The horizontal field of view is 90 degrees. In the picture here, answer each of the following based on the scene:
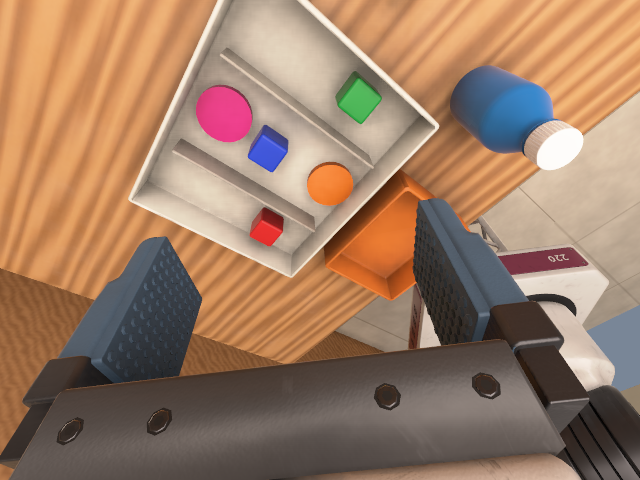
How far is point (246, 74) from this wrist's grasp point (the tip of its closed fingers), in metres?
0.202

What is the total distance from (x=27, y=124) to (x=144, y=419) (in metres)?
0.385

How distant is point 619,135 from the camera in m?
1.150

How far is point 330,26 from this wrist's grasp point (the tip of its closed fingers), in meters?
0.195

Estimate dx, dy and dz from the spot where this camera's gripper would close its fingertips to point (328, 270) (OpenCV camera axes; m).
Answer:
(0.021, 0.038, 0.328)

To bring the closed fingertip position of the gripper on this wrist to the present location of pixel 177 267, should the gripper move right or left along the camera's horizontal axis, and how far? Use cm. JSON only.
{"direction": "left", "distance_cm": 4.8}

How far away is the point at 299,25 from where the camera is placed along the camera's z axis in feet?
0.877

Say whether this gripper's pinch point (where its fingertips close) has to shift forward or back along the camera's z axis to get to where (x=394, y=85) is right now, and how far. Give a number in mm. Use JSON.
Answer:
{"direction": "forward", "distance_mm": 132}

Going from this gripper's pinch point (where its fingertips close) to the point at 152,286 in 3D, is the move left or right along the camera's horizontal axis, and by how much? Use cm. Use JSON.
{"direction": "left", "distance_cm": 4.8}

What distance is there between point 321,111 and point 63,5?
0.735ft

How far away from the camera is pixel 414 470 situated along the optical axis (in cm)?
4.9

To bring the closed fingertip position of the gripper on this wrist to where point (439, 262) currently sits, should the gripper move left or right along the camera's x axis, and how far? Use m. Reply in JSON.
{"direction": "right", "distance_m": 0.047}

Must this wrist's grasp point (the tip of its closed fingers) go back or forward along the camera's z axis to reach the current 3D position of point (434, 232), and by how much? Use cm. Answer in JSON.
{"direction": "back", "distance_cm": 2.9}

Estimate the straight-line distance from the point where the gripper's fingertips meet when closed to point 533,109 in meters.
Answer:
0.218

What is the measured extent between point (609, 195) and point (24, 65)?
70.52 inches

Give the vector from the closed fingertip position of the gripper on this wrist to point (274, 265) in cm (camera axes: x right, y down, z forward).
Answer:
(-4.7, 2.5, 26.1)

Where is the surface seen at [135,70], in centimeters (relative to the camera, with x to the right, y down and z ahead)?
(-16.6, -15.3, 28.6)

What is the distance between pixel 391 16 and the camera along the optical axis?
0.270 metres

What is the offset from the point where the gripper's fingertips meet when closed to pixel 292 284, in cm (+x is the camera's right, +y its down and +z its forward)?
(-3.2, 6.0, 34.3)

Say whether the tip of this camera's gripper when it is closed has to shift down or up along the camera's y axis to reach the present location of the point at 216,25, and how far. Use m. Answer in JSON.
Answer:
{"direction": "up", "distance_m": 0.172}
